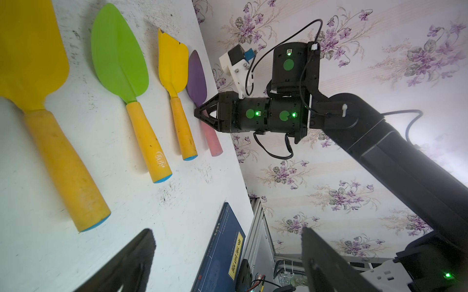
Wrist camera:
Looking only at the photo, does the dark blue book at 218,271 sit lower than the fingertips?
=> Yes.
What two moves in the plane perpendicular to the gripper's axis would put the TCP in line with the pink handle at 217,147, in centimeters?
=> Left by 3.0 cm, then down by 8.0 cm.
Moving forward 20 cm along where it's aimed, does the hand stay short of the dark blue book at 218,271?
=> No.
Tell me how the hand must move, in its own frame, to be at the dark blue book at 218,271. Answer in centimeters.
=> Left by 2.5 cm, then down by 27.5 cm, then forward by 12.4 cm.
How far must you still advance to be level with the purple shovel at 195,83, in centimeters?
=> 31.1 cm.
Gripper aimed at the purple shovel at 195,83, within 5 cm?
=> No.
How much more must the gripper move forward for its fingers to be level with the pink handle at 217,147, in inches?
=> 10.0 in.
